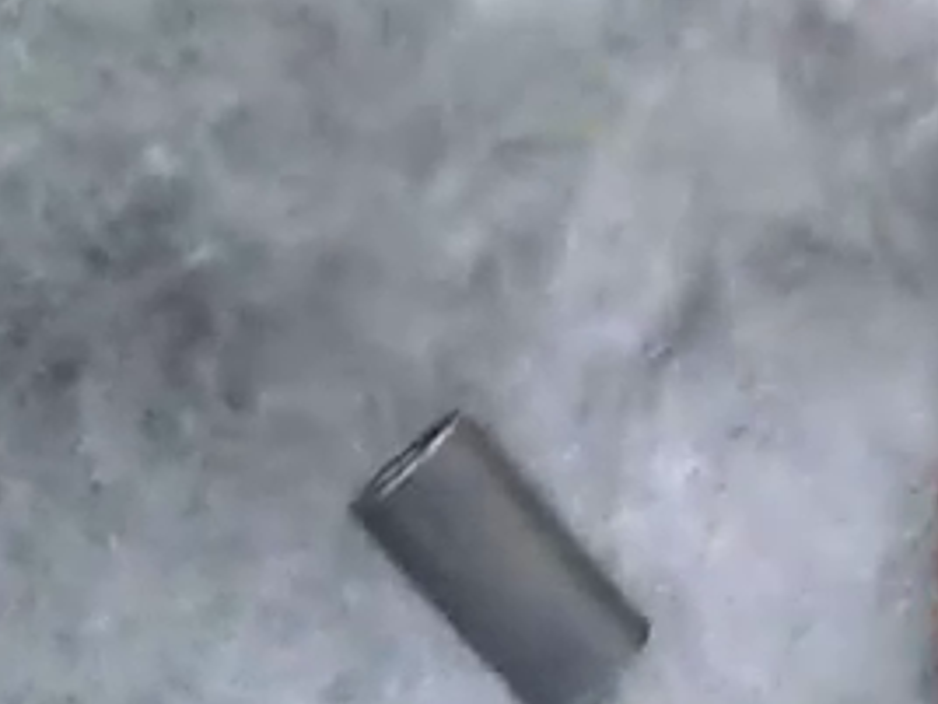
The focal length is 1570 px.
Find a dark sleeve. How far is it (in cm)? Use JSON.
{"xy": [495, 565], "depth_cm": 18.0}
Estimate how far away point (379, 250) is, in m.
0.188
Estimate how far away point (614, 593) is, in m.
0.189
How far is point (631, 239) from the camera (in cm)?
19.5
